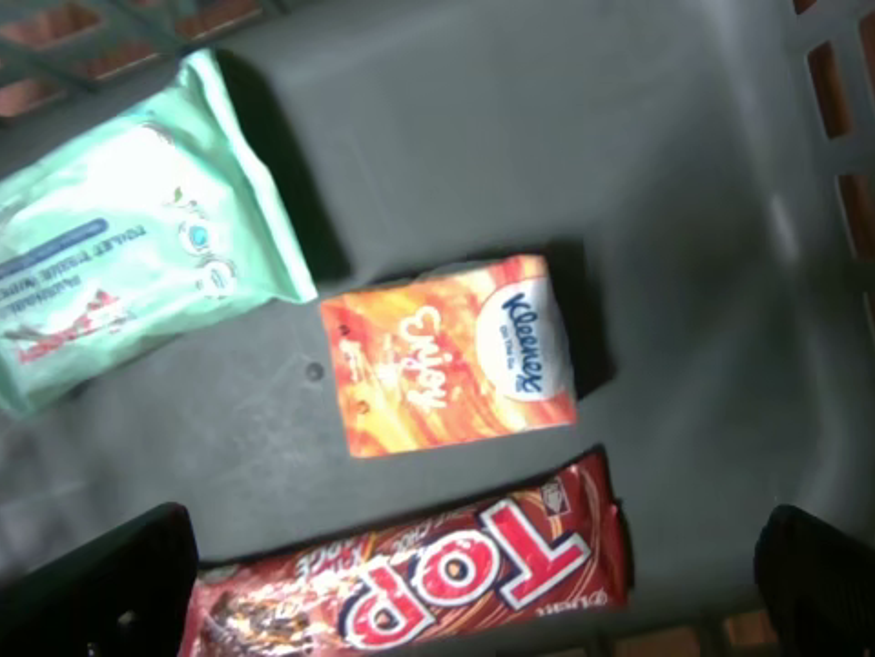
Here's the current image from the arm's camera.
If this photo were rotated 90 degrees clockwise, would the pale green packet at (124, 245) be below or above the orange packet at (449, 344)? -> above
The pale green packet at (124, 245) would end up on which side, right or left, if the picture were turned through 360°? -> left
